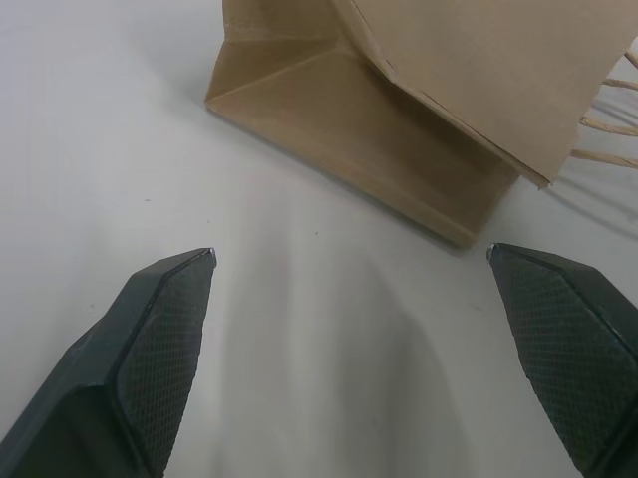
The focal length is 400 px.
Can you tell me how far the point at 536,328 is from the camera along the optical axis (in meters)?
0.080

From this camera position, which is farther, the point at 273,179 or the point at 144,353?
the point at 273,179

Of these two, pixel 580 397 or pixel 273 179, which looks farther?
pixel 273 179

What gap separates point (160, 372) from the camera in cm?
6.7

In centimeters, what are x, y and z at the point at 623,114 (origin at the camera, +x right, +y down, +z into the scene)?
(16.7, -6.9, 21.3)

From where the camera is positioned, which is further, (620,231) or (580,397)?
(620,231)

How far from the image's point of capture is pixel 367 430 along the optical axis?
110 mm

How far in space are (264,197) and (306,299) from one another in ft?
0.159

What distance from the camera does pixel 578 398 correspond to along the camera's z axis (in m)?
0.067

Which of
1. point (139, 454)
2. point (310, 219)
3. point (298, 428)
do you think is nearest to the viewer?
point (139, 454)

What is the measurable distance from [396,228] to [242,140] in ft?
0.261

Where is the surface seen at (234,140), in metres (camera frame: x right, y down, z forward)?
(-0.038, -0.045, 0.177)

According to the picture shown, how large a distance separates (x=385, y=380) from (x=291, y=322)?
1.35 inches

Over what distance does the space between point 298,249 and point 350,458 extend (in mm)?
70

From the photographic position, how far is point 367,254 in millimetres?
143

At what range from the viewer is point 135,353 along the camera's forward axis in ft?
0.197

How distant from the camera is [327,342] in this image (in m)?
0.124

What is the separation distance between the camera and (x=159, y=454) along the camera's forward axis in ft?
0.212

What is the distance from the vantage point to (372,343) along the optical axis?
125mm

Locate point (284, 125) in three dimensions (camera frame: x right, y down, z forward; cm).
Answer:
(-1.6, -5.2, 17.9)

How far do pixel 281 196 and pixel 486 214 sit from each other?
3.33 inches

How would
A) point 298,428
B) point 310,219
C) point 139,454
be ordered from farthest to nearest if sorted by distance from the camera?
point 310,219
point 298,428
point 139,454

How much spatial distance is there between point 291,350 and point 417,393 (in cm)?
4.0
